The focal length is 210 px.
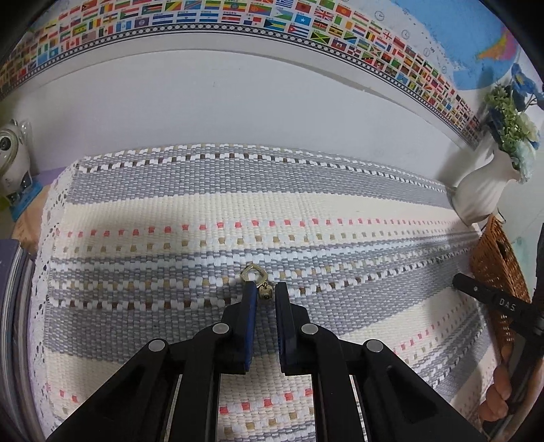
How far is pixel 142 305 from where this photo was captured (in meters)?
0.11

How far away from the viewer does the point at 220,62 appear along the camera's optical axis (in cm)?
13.1

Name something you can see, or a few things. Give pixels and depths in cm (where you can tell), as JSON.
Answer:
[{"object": "small gold earring", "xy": [255, 278]}, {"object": "striped woven mat", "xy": [190, 211], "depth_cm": 15.1}, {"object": "white vase", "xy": [482, 193]}, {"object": "flag poster", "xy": [237, 17]}, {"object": "basket", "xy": [500, 272]}]

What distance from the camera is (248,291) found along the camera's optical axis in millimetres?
109

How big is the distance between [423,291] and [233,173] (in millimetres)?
219

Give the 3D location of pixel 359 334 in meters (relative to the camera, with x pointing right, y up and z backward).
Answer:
(0.066, -0.074, -0.128)

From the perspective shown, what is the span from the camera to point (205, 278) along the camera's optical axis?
0.13 meters

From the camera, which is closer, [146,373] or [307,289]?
[146,373]

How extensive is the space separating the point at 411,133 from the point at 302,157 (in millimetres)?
180

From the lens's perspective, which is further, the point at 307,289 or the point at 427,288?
the point at 427,288

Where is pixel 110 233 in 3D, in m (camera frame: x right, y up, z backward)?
(-0.117, -0.001, -0.124)

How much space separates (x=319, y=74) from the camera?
0.504 ft

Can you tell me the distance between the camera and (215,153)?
7.03 inches

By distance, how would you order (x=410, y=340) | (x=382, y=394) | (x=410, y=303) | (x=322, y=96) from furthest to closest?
(x=322, y=96) → (x=410, y=303) → (x=410, y=340) → (x=382, y=394)

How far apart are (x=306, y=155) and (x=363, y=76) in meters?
0.11

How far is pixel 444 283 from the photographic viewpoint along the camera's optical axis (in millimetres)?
177

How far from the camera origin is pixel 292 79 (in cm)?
15.5

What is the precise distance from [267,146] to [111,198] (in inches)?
6.12
